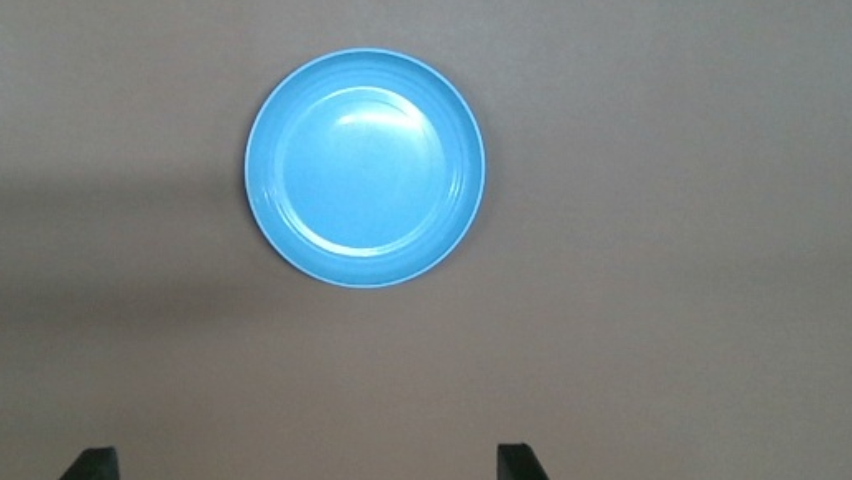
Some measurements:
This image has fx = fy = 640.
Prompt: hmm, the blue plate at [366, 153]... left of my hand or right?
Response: right

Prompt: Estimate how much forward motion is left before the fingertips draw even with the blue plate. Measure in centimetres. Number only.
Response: 39.1

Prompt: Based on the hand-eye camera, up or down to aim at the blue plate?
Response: up

